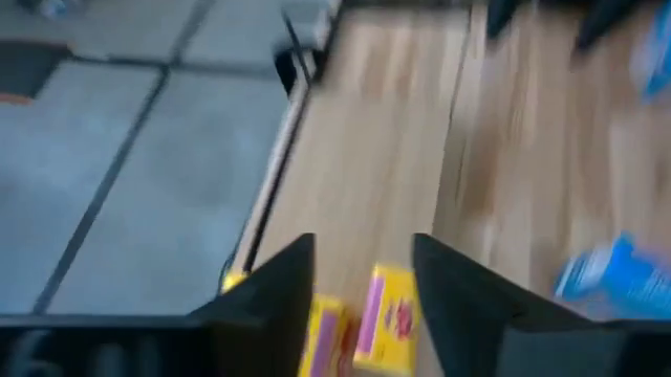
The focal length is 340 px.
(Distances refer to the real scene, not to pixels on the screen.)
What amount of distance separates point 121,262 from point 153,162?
50.4cm

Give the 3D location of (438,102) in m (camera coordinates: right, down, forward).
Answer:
(0.151, -0.134, 0.507)

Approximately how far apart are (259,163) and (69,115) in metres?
1.311

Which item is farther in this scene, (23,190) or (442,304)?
(23,190)

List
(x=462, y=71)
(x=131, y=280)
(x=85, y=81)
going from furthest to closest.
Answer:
(x=85, y=81), (x=131, y=280), (x=462, y=71)

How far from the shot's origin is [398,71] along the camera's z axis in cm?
54.5

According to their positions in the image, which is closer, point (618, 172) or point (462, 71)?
point (618, 172)

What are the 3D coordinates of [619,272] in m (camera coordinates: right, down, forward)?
(0.225, 0.065, 0.268)

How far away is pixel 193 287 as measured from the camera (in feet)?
4.551

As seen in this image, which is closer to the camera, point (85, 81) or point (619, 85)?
point (619, 85)

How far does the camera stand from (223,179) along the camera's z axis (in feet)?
5.178

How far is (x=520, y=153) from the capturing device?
451 millimetres

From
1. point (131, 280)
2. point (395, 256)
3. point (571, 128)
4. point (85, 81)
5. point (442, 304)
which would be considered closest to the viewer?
point (442, 304)

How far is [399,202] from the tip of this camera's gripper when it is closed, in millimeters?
300

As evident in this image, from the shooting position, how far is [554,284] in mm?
379

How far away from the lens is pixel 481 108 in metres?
0.491

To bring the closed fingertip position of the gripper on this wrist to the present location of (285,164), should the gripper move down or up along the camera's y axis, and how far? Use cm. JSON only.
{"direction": "up", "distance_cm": 5.6}

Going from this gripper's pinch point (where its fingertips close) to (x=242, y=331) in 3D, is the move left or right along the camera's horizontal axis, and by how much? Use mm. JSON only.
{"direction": "left", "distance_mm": 23}

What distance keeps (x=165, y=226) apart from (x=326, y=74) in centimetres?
128.1

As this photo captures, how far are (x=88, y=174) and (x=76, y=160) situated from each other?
0.147 meters

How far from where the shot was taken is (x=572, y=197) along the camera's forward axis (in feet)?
1.359

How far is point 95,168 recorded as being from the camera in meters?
1.763

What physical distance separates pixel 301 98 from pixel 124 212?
4.803 feet

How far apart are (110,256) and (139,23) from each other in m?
1.598

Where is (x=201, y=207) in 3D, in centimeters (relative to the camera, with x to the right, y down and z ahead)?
(-61.6, 7.6, 153.8)

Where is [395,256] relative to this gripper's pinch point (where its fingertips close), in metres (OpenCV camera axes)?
(0.054, 0.053, 0.268)

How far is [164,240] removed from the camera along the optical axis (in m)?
1.506
